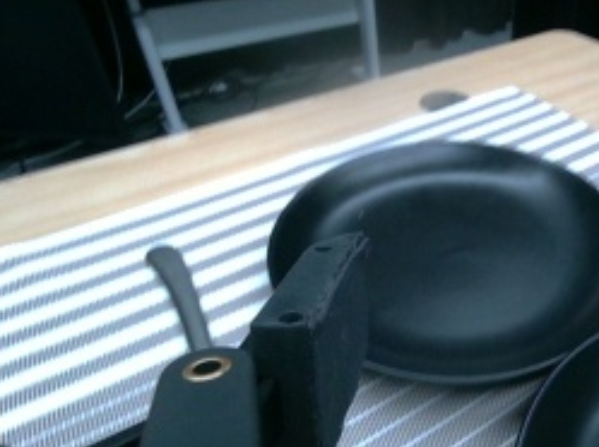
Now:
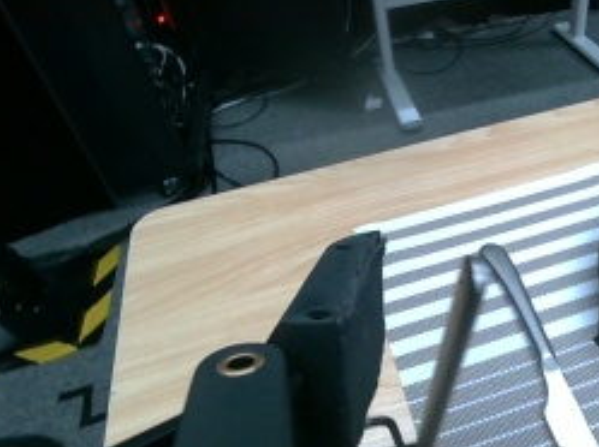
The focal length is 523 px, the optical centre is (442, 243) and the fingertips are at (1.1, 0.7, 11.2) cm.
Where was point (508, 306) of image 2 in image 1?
[170, 310]
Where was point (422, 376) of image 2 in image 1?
[28, 415]
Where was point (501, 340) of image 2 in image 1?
[152, 350]
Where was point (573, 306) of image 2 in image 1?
[252, 295]
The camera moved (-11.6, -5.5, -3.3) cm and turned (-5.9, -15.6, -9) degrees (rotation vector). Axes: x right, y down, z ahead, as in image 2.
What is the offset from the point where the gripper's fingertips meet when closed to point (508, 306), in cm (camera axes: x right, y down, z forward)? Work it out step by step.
Match in image 1: (170, 310)
Lens distortion: small
With the camera's turn undone = (170, 310) rotated by (5.9, 15.6, 9) degrees = (330, 223)
Disparity in x = 330 - 508 = -178 px
Pixels from centre = 330 - 442 = -112 px
Depth = (focal length * move right - pixels from centre * move ahead) / disparity = (523 * (-11.6) - (-112) * (-3.3)) / (-178) = (-6066.8 - 369.6) / (-178) = -6436.4 / (-178) = 36.2 cm
Right of the camera = (x - centre x) * depth / focal length = (508 - 442) * 36.2 / 523 = 4.6 cm
Down from the camera = (y - centre y) * depth / focal length = (306 - 243) * 36.2 / 523 = 4.4 cm
From the fingertips = (right, down, depth) - fingertips = (4.6, 4.4, 36.2) - (1.1, 0.7, 11.2) = (3.5, 3.7, 25.0) cm
Would the fingertips close on that exact spot? no
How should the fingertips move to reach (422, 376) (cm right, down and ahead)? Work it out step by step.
Match in image 1: (28, 415)
Lens distortion: small
With the camera's turn undone = (28, 415) rotated by (5.9, 15.6, 9) degrees = (214, 291)
Disparity in x = 214 - 422 = -208 px
Pixels from centre = 214 - 442 = -228 px
Depth = (focal length * move right - pixels from centre * move ahead) / disparity = (523 * (-11.6) - (-228) * (-3.3)) / (-208) = (-6066.8 - 752.4) / (-208) = -6819.2 / (-208) = 32.8 cm
Right of the camera = (x - centre x) * depth / focal length = (422 - 442) * 32.8 / 523 = -1.3 cm
Down from the camera = (y - centre y) * depth / focal length = (376 - 243) * 32.8 / 523 = 8.3 cm
From the fingertips = (right, down, depth) - fingertips = (-1.3, 8.3, 32.8) - (1.1, 0.7, 11.2) = (-2.4, 7.6, 21.6) cm
Would the fingertips close on that exact spot? no
